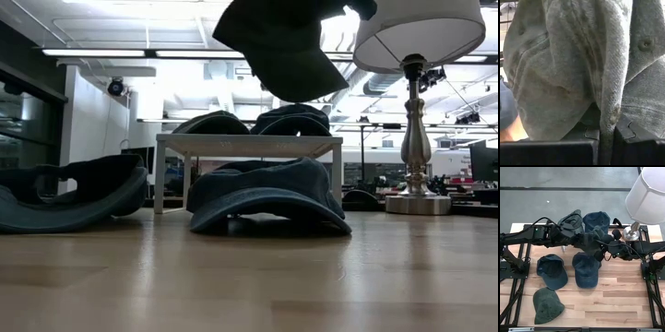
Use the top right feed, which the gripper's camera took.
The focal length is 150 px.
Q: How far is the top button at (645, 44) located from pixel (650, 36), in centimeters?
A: 0.5 centimeters.
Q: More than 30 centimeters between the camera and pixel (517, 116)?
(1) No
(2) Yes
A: 2
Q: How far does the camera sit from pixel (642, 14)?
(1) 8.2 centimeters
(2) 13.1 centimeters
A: 1
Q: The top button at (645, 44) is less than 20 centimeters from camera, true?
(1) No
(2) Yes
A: 2
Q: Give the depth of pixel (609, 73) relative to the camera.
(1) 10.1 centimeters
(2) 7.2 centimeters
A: 2
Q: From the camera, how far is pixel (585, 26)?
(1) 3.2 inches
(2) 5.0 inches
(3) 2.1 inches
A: 1
